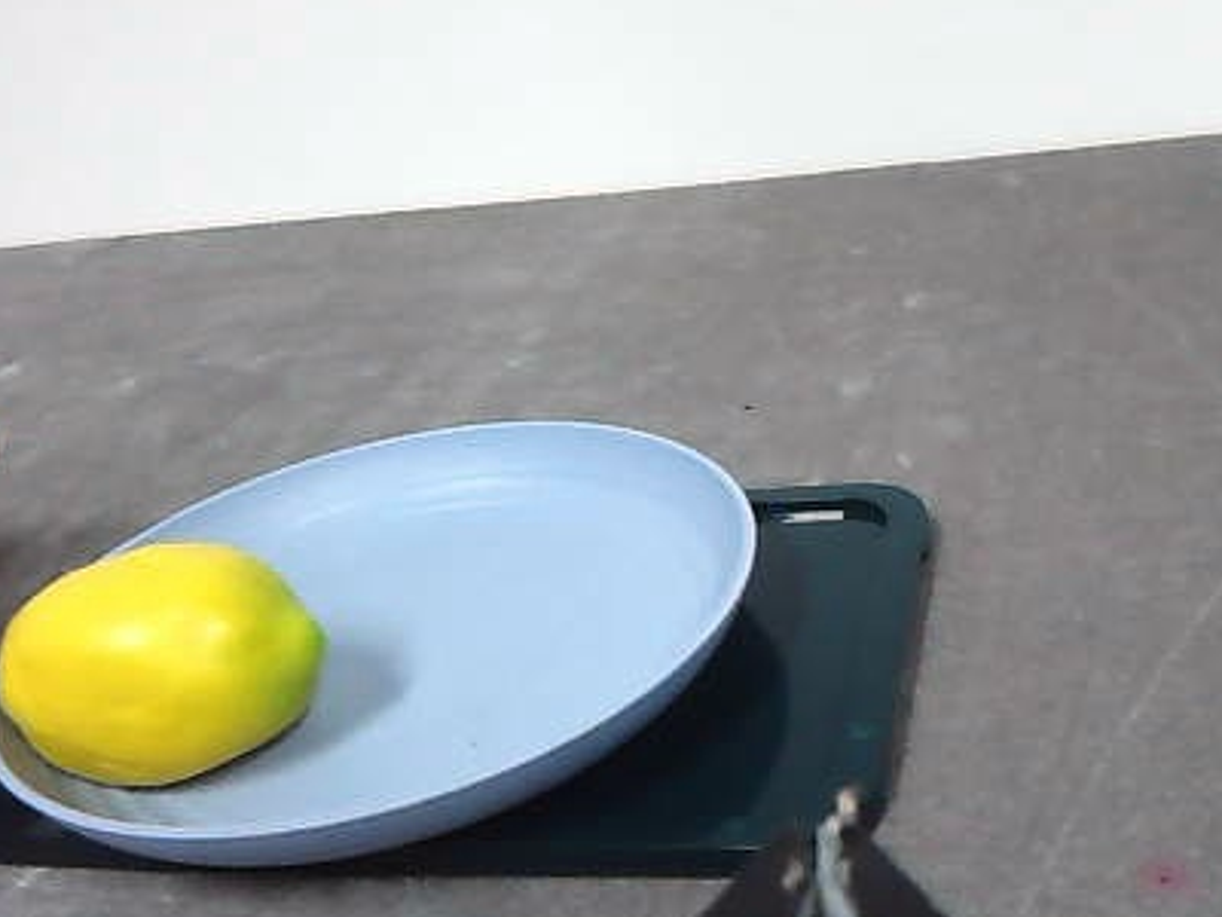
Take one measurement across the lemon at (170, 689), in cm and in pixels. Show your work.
True size ≈ 5.6 cm
Opposite edges: (114, 557), (204, 768)
Size in pixels = √((204 − 114)² + (768 − 557)²) = 229 px
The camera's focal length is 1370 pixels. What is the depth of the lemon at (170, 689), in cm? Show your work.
Depth = focal length × true size ÷ size in pixels = 1370 × 5.6 ÷ 229 = 33.5 cm
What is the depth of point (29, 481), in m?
0.540
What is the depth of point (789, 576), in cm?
39.8
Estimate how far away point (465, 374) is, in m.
0.575
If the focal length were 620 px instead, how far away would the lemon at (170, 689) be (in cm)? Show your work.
Depth = focal length × true size ÷ size in pixels = 620 × 5.6 ÷ 229 = 15.2 cm
